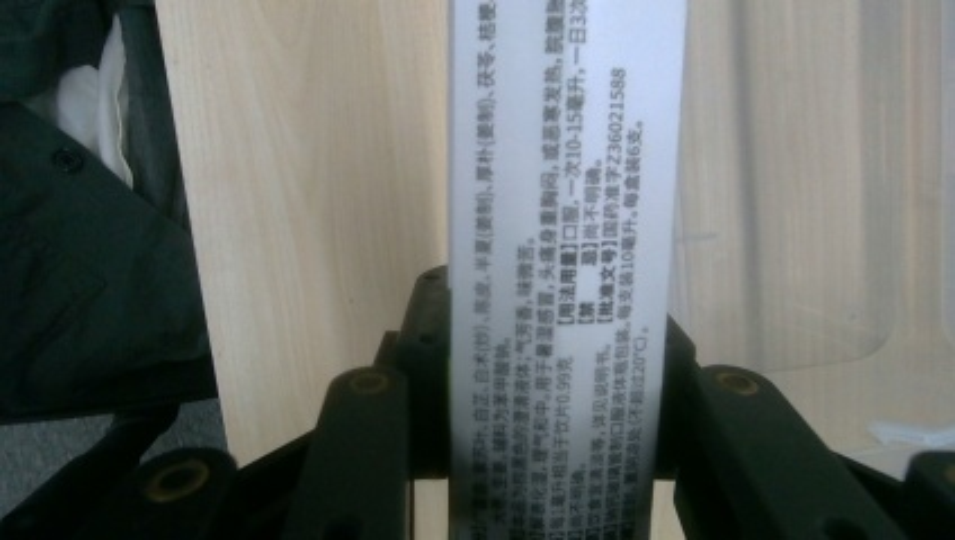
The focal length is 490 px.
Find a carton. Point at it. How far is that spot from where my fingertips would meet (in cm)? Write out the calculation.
Where the fingertips would meet: at (515, 298), depth ≈ 11.2 cm
Carton: at (564, 226), depth ≈ 6.7 cm
Ahead = object depth − fingertip depth = 6.7 − 11.2 = -4.5 cm
Right of the fingertips ≈ 0.3 cm
Down from the fingertips ≈ -1.2 cm
Distance = √(ahead² + right² + down²) = √((-4.5)² + 0.3² + (-1.2)²) = 4.7 cm
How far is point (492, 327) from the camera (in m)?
0.070
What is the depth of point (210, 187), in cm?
25.5
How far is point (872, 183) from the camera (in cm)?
28.4
